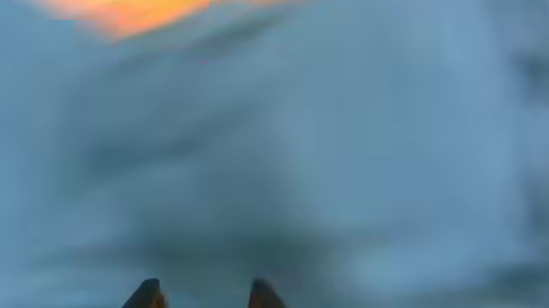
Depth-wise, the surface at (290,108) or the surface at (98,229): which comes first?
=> the surface at (98,229)
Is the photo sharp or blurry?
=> Very blurry
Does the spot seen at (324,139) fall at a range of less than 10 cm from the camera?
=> no
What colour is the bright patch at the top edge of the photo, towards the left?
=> Orange
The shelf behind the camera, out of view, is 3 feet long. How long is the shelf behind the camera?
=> 3 feet
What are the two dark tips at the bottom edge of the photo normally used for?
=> They are gripper tips, used for grasping and holding things.
